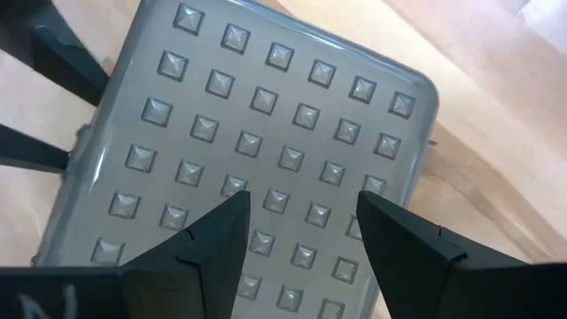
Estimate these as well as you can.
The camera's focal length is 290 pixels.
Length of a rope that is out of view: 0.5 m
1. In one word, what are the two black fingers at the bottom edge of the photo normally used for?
Gripping
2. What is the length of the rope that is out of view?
0.5 m
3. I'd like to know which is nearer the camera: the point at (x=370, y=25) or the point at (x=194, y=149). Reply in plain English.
Between the point at (x=194, y=149) and the point at (x=370, y=25), the nearer to the camera turns out to be the point at (x=194, y=149).
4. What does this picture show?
A grey panel with rounded corners and rows of small raised square studs lies on a wooden surface, with dark gripper fingers at the bottom edge.
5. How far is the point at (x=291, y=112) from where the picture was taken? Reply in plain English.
Seen from the camera, the point at (x=291, y=112) lies at a depth of 12.0 cm.
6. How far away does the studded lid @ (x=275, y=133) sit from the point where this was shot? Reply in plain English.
Measured from the camera, the studded lid @ (x=275, y=133) is 12.0 cm away.
